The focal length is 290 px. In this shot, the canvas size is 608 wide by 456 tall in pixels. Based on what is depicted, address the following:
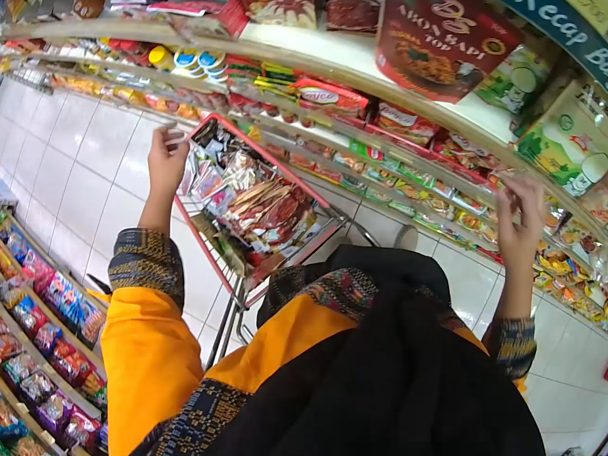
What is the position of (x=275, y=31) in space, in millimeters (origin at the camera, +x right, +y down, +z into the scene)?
(-29, -277, 338)

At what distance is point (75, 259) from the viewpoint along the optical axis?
133.2 centimetres

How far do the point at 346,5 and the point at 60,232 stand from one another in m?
2.028

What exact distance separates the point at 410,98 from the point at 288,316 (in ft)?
0.961

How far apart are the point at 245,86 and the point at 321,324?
497 mm

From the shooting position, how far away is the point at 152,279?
0.303m

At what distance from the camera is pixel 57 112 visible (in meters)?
1.429

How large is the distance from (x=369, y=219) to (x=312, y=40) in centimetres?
97.2

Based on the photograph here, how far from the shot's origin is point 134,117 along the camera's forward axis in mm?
1305

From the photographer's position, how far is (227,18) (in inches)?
11.46

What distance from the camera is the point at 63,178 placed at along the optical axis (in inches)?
54.80

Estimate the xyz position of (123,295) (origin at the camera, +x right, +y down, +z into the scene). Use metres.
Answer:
(-0.203, 0.083, 0.278)

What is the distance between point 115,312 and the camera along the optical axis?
27.1cm

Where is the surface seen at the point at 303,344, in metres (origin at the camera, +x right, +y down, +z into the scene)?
(0.002, 0.095, 0.223)

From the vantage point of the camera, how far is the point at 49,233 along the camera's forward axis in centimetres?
142.1

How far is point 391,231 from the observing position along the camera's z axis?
1.237 meters

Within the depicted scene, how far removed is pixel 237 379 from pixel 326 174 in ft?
3.081

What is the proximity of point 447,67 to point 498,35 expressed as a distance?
0.260 feet
